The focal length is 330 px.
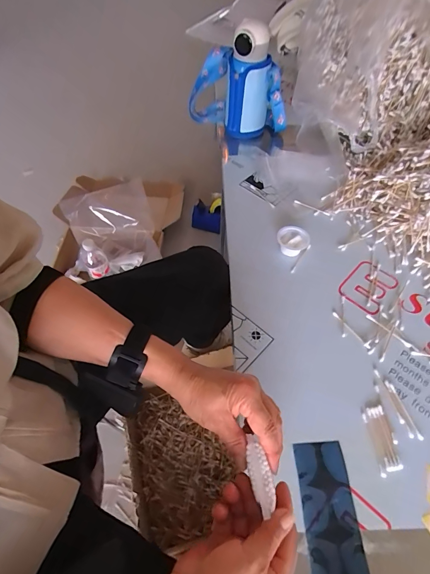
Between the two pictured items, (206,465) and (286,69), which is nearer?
(206,465)

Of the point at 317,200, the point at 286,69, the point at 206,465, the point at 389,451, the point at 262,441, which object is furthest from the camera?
the point at 286,69

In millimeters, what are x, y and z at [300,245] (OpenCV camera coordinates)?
(145, -71, 561)

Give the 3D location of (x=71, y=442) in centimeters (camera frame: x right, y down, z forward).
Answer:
(-14.6, 15.8, 33.5)

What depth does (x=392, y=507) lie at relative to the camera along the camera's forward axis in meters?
0.377

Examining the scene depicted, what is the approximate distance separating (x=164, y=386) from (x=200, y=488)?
0.513 metres

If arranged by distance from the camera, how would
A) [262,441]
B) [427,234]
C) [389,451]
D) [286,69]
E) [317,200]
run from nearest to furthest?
[262,441]
[389,451]
[427,234]
[317,200]
[286,69]

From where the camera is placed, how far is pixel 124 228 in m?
1.117

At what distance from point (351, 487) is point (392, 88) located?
0.706m

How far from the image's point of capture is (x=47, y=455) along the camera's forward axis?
29.6 centimetres

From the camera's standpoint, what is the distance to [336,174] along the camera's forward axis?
2.189 feet

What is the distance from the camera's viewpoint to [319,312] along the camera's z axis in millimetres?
521

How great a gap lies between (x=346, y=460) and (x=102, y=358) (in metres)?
0.316

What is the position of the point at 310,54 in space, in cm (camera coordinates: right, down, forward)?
(21.6, -52.5, 74.6)

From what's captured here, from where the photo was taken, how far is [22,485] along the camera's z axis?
0.266 meters

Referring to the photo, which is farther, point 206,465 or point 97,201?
point 97,201

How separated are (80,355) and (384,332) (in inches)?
16.40

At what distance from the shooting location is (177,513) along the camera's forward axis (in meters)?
0.707

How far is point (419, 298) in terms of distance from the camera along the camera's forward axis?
1.726ft

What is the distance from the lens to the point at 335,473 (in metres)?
0.396

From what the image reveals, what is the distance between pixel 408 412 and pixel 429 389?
0.051 m

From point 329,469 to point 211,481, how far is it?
0.429 m
